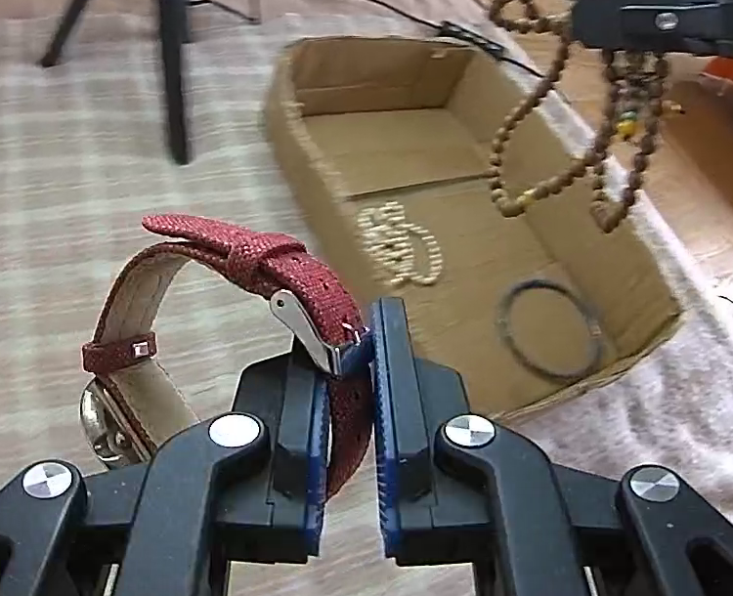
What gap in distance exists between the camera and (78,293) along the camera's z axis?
0.287 m

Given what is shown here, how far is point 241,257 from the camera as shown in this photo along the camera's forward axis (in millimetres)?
107

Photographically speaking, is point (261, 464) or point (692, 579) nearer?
point (692, 579)

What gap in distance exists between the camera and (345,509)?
273mm

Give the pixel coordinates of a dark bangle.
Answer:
[548,331]

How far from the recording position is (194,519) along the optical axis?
0.221ft

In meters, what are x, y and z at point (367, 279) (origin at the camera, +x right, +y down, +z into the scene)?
(0.001, -0.009, 0.288)

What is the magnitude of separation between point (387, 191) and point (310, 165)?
0.083 meters

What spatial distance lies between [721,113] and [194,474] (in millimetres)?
1812

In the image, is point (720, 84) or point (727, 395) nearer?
point (727, 395)

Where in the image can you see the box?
(307, 131)

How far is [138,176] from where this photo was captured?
1.119 ft

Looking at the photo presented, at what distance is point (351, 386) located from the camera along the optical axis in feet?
0.345

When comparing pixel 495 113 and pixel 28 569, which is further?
pixel 495 113

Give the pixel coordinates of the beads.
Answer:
(581, 121)

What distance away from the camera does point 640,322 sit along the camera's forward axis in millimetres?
350

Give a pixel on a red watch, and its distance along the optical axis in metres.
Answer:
(238, 263), 0.108 metres

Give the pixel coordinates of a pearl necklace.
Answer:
(402,243)

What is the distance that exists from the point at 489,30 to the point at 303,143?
371 millimetres

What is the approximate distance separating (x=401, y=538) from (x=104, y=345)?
10.4 cm

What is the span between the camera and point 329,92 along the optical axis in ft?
1.313

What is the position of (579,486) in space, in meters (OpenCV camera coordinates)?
(0.029, 0.027, 0.076)
